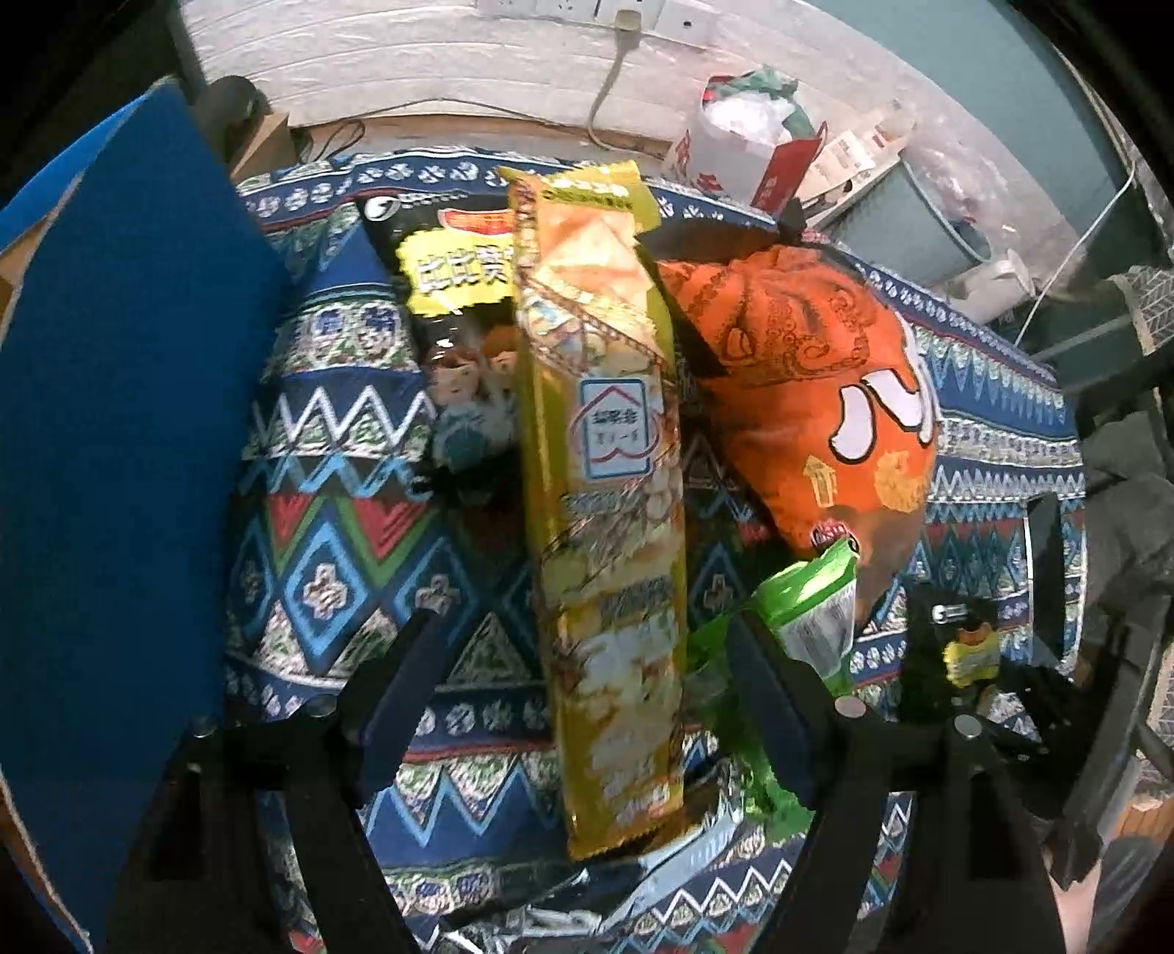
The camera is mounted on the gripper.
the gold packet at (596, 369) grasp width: 3.9 cm.
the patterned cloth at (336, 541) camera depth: 12.3 cm.
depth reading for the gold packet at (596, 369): 10.0 cm.
